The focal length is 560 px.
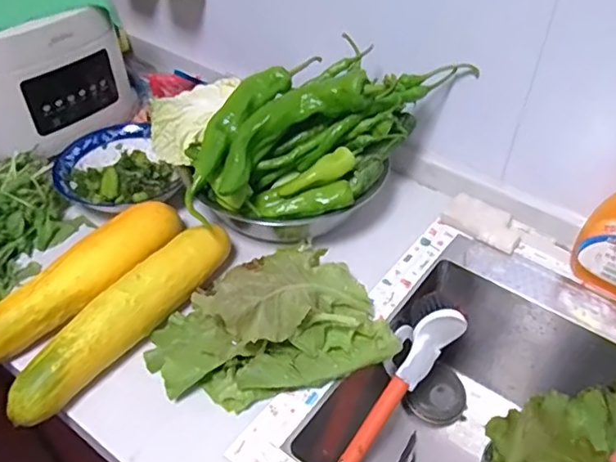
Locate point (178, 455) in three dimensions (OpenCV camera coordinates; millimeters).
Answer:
(-115, 201, 508)

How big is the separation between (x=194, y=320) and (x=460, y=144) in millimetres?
410

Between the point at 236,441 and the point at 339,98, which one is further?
the point at 339,98

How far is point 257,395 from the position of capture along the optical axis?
1.782ft

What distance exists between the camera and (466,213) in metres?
0.716

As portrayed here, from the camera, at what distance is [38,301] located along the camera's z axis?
1.842 feet

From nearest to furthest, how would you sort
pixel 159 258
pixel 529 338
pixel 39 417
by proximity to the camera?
pixel 39 417 < pixel 159 258 < pixel 529 338

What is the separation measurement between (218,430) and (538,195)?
46.7 centimetres

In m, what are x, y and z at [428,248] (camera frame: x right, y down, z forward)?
(0.151, 0.022, 0.694)

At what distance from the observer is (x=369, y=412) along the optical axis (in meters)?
0.645

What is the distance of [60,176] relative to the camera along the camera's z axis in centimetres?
71.2

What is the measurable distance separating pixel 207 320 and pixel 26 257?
27.0 centimetres

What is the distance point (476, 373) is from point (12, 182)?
660mm

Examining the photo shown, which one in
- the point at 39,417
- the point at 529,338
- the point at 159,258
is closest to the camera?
the point at 39,417

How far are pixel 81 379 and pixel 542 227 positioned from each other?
56.4 cm

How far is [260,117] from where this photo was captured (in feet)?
2.095

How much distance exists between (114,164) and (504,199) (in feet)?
1.745

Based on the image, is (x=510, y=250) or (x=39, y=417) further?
(x=510, y=250)

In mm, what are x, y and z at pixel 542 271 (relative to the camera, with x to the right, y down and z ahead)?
(285, 50, 668)

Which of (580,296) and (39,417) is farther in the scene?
(580,296)

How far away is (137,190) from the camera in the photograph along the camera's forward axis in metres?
0.738

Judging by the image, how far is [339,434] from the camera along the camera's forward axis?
642mm

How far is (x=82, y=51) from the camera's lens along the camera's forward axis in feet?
2.451
